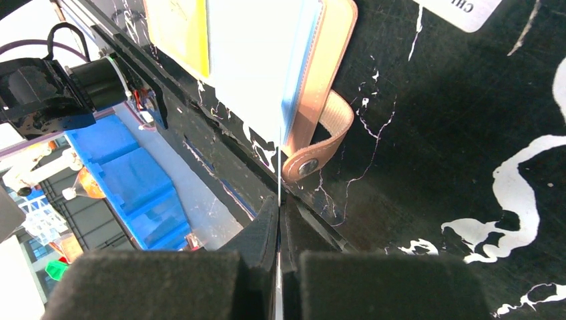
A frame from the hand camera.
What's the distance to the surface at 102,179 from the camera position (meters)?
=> about 0.557 meters
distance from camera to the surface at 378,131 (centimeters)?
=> about 12.9 centimeters
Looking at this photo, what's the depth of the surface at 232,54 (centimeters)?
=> about 16.6 centimeters
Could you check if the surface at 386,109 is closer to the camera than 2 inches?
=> no
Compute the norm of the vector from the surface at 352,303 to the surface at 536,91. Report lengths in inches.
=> about 3.5 inches
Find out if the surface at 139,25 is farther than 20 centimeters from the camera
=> yes
